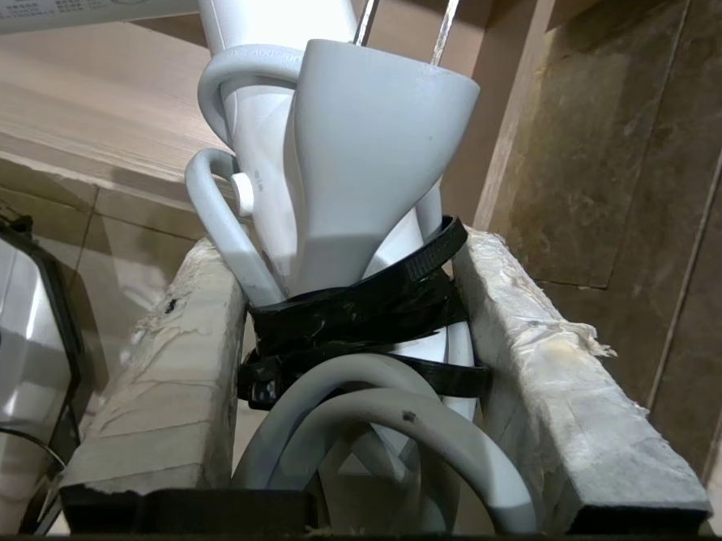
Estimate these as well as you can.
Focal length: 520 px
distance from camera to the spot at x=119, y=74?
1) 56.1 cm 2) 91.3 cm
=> 1
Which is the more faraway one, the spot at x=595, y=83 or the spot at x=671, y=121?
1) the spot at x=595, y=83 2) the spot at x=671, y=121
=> 1
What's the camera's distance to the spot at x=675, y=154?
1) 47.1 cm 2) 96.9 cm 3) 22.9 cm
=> 1
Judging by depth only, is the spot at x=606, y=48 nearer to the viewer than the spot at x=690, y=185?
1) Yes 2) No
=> 2
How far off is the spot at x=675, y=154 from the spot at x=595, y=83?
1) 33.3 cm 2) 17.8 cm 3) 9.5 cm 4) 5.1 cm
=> 2
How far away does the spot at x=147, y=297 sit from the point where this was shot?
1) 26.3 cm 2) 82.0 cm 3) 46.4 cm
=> 2
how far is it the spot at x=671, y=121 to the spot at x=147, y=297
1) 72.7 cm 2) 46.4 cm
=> 1
